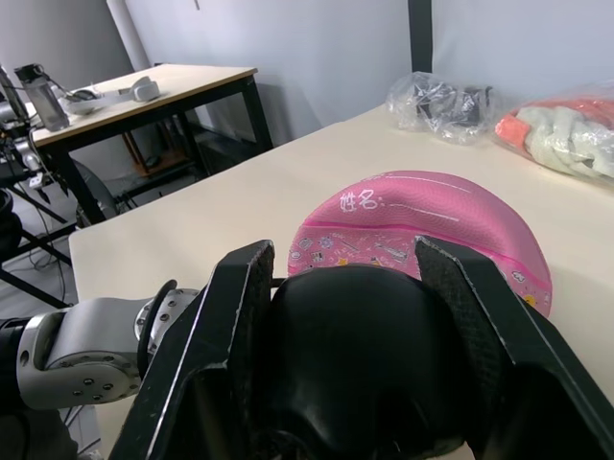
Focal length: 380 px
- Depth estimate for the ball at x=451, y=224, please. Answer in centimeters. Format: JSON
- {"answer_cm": 22.7}
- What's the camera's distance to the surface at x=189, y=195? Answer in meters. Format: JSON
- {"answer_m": 0.678}
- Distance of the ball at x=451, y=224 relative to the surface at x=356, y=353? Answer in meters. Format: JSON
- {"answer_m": 0.182}
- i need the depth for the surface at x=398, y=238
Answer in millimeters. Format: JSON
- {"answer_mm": 250}
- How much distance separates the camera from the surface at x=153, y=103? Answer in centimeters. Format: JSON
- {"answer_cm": 121.2}
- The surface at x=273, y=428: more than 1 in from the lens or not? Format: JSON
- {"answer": true}
